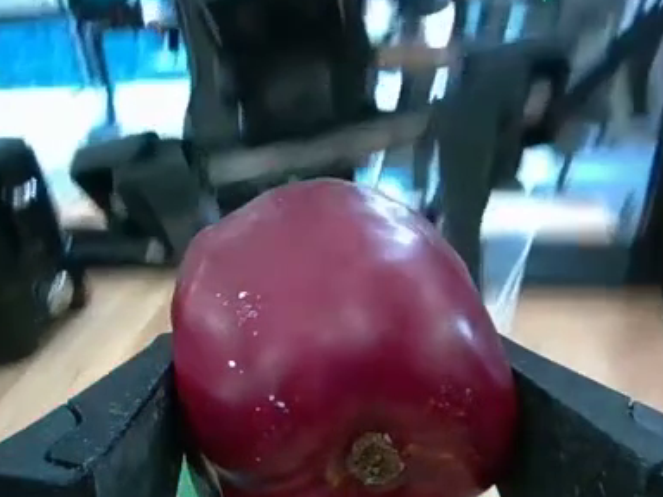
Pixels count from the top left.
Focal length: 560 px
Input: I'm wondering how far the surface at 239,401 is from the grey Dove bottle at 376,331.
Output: The camera can't see the grey Dove bottle from here.
Input: Where in the image do you see a dark-red fruit, and how far from the camera (in m)?
Output: 339,370, 0.077 m
Input: How far off is the surface at 384,489 from whoever took this picture?
Output: ~0.082 m
Input: Any idea how far the surface at 397,132 is from the surface at 284,328?
Output: ~0.138 m
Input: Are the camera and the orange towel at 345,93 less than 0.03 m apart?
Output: I can't answer that: there isn't an orange towel in the photo.
